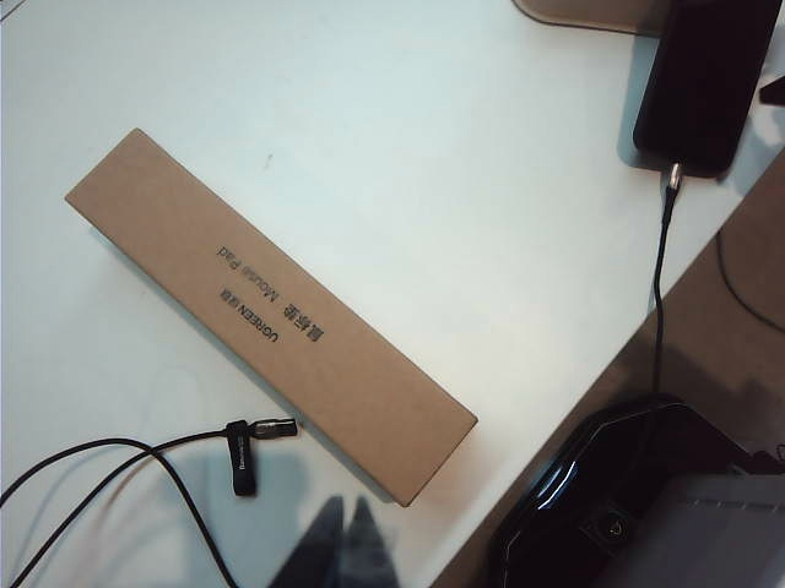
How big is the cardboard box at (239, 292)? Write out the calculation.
Real size ≈ 29.2 cm
Endpoints: (94, 167), (441, 467)
Size in pixels = √((441 − 94)² + (467 − 167)²) = 459 px
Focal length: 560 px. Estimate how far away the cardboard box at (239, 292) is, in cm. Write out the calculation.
Depth = focal length × real size ÷ size in pixels = 560 × 29.2 ÷ 459 = 35.6 cm
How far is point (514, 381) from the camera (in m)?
0.40
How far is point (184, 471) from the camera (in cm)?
38.7
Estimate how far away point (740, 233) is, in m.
1.22
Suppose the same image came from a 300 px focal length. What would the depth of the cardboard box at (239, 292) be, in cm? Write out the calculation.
Depth = focal length × real size ÷ size in pixels = 300 × 29.2 ÷ 459 = 19.1 cm
